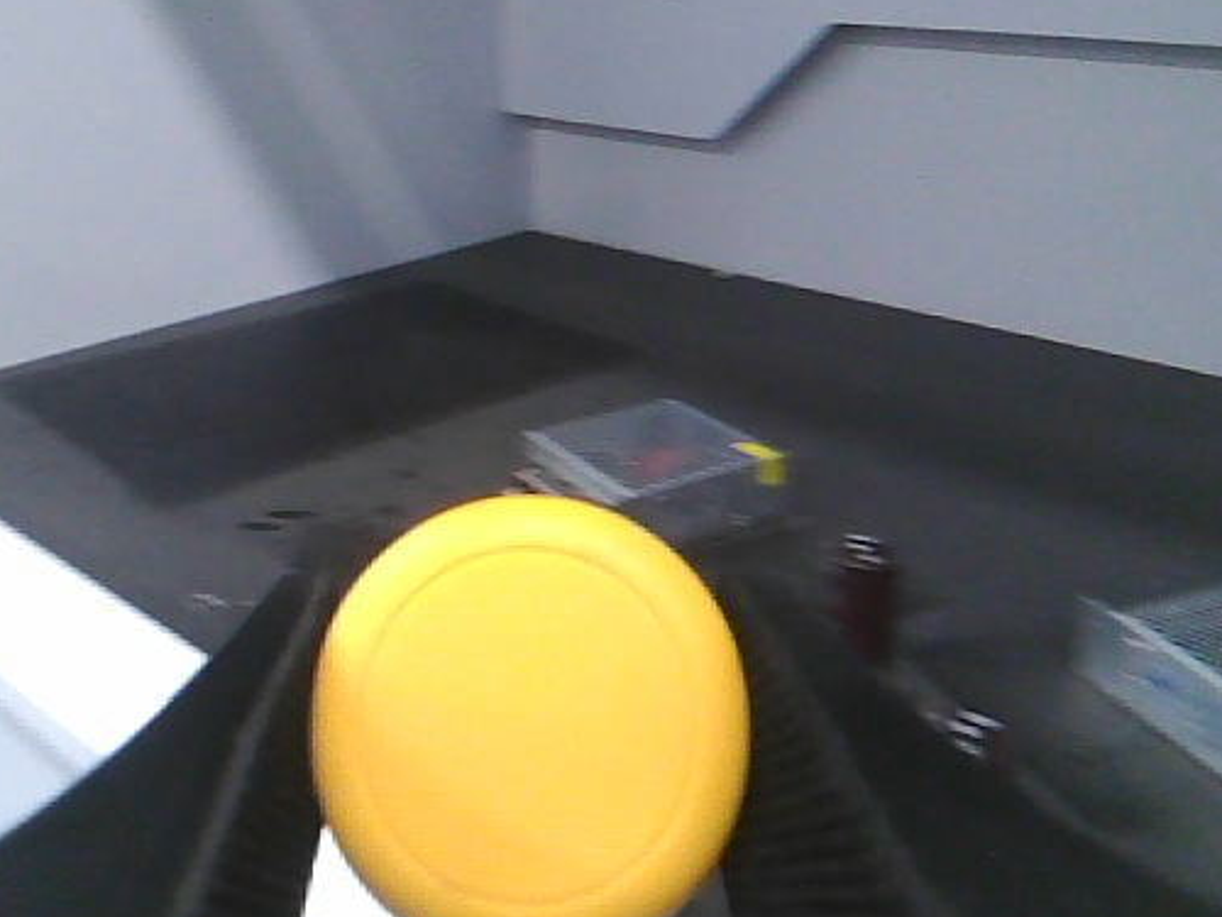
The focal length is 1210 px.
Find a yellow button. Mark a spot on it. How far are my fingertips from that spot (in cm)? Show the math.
Where the fingertips would meet: at (526, 663), depth ≈ 12.0 cm
Yellow button: at (534, 698), depth ≈ 9.4 cm
Forward = object depth − fingertip depth = 9.4 − 12.0 = -2.6 cm
Right of the fingertips ≈ 0.1 cm
Down from the fingertips ≈ -0.4 cm
Total distance = √(forward² + right² + down²) = √((-2.6)² + 0.1² + (-0.4)²) = 2.6 cm
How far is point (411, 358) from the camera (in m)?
0.933
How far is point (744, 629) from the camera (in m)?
0.106
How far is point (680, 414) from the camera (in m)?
0.728
